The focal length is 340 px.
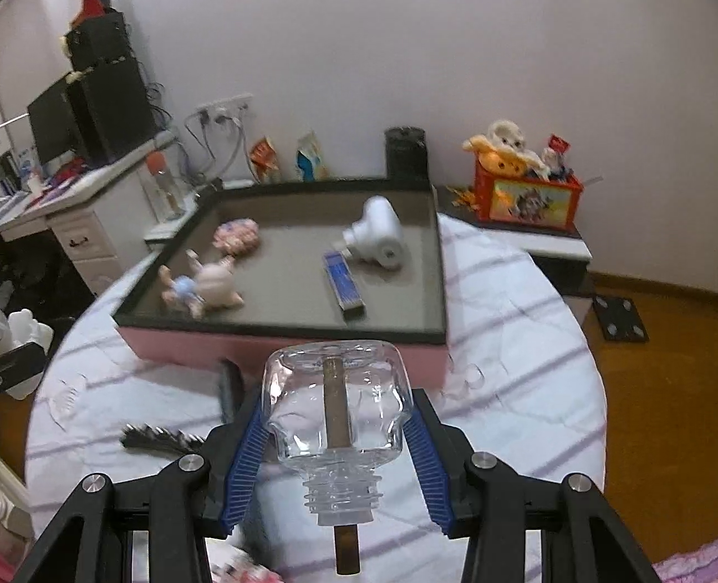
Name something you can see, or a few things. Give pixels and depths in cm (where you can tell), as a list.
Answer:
- clear glass bottle (339, 404)
- tray (280, 333): 22.7 cm
- blue box (342, 283): 30.8 cm

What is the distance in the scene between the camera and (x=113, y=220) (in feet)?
2.966

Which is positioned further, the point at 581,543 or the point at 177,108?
the point at 177,108

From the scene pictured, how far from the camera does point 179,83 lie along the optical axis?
102.6cm

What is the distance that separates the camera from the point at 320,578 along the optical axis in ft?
0.475

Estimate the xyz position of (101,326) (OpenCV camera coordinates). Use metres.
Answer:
(-0.302, 0.037, 0.319)

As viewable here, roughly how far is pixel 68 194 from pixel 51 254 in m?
0.828

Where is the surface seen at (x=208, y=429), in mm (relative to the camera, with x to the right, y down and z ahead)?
(-114, 105, 228)

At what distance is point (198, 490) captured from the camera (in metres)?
0.065

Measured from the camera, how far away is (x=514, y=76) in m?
0.873

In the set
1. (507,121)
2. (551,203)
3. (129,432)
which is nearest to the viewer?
(129,432)

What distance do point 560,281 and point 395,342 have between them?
937 millimetres

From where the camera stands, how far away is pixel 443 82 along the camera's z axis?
0.944m

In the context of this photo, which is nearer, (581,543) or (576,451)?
(581,543)

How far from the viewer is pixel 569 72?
2.636 ft

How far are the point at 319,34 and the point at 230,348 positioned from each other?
109.8 centimetres

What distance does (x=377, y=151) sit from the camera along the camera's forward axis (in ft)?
3.770

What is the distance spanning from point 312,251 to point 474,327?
0.196 meters
